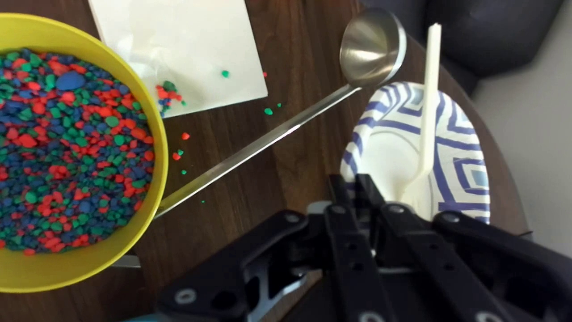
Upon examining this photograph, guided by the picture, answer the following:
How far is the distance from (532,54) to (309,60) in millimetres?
896

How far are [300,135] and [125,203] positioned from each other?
0.16m

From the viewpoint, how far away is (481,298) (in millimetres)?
74

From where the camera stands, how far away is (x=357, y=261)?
0.09 meters

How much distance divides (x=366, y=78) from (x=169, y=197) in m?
0.20

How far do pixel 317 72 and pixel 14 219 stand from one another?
265 mm

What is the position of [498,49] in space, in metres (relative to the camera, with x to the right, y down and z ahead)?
(0.566, -0.303, 0.884)

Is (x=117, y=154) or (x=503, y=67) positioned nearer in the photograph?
(x=117, y=154)

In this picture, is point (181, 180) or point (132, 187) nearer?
point (132, 187)

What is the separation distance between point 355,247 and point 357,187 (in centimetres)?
6.7

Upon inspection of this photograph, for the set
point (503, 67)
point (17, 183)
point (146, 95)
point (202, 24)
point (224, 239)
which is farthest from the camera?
point (503, 67)

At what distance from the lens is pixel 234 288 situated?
88mm

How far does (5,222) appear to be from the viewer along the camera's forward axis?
235 mm

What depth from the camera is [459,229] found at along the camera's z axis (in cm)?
11.4

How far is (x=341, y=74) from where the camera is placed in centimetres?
30.8

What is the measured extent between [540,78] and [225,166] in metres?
0.95

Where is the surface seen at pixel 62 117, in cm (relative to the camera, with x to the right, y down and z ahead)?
(-16.4, -3.2, 23.8)

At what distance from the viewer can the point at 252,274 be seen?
0.318 feet

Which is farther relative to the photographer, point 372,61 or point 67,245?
point 372,61

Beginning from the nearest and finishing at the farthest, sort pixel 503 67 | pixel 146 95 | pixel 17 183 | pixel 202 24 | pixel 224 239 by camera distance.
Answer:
pixel 146 95 < pixel 17 183 < pixel 202 24 < pixel 224 239 < pixel 503 67

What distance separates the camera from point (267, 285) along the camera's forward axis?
110 mm

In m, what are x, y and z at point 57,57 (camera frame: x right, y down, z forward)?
(-0.162, -0.074, 0.231)

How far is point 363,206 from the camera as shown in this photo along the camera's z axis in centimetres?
14.8
